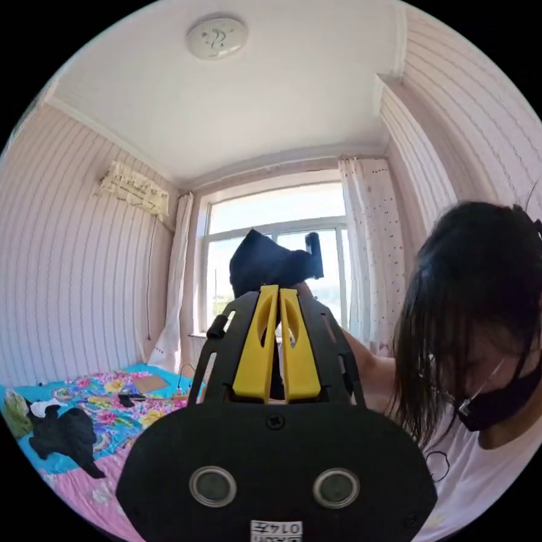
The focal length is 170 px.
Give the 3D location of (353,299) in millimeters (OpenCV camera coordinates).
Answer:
(988, 325, 1901)

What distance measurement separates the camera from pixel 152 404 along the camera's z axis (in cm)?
99.1

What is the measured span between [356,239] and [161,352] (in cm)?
296.0

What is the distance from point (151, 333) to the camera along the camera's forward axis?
205.9 centimetres

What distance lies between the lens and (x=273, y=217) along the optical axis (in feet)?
8.815

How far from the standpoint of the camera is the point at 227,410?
0.045m

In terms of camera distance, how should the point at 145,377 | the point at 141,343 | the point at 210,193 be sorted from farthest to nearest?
1. the point at 210,193
2. the point at 141,343
3. the point at 145,377

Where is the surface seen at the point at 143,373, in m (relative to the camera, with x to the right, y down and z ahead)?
(-1.537, 1.161, 1.504)

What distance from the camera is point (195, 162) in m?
2.467

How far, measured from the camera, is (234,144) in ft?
7.309

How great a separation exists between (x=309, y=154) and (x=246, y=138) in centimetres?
98.8

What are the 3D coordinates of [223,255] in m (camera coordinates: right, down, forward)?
(-0.733, -0.246, 2.615)

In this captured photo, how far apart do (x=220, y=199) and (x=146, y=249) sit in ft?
5.095

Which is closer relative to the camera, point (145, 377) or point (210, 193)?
point (145, 377)

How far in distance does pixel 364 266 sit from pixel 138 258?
9.834 ft

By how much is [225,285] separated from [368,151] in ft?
9.910

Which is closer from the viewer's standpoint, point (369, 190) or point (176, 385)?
point (176, 385)

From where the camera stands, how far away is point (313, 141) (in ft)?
7.142

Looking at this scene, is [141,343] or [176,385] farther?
[141,343]

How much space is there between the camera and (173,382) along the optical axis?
1.472 metres

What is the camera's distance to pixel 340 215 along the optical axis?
91.30 inches

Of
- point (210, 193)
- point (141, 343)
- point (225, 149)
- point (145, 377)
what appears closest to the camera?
point (145, 377)

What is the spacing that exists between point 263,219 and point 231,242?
621 millimetres
